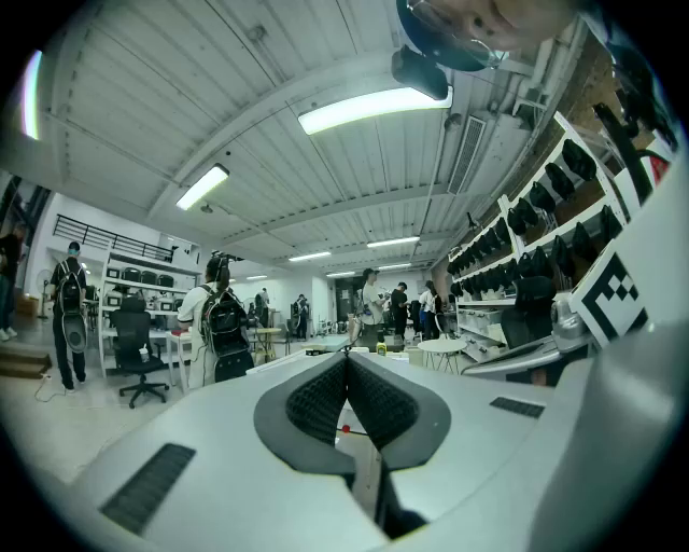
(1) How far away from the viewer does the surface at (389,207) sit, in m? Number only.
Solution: 3.150
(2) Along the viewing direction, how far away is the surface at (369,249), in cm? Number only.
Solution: 498.3
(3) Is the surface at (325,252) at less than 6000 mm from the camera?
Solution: Yes.
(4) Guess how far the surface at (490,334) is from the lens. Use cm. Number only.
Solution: 153.8
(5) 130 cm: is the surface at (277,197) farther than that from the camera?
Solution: Yes.
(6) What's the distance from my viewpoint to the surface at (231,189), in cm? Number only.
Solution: 221.6
